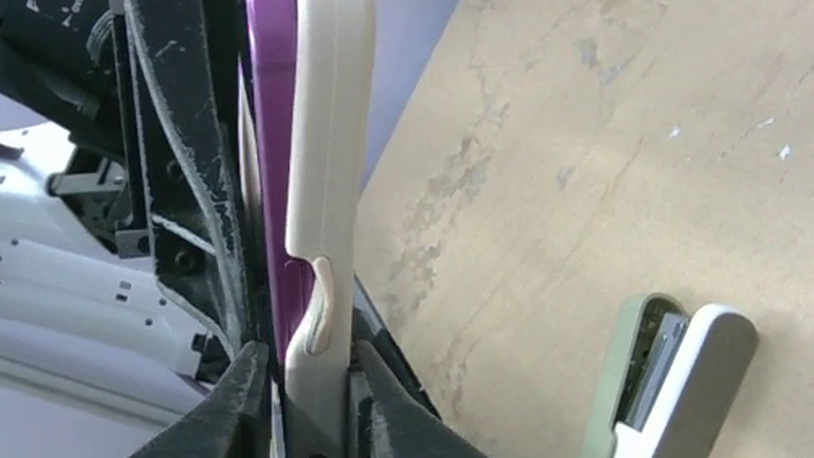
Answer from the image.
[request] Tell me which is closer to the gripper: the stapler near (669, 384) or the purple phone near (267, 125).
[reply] The purple phone.
